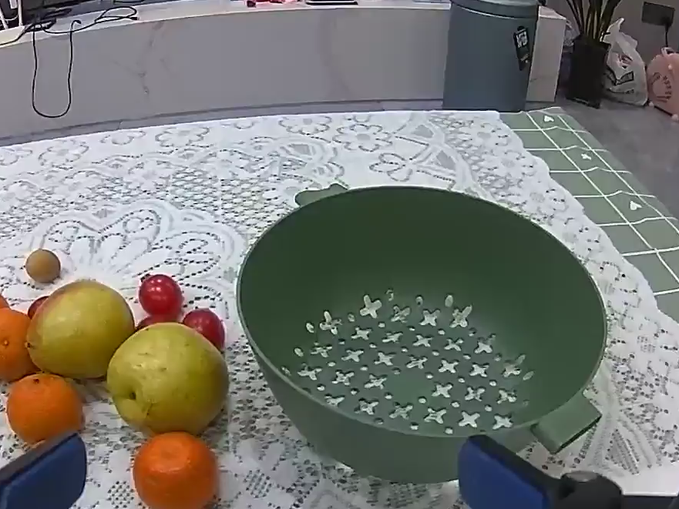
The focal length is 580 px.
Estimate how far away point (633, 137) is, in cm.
154.8
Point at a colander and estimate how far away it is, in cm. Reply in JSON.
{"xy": [408, 319], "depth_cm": 38.9}
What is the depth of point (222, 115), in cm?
168.5
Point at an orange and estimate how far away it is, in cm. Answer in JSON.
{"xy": [173, 465], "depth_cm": 27.2}
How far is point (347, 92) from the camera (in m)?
1.664
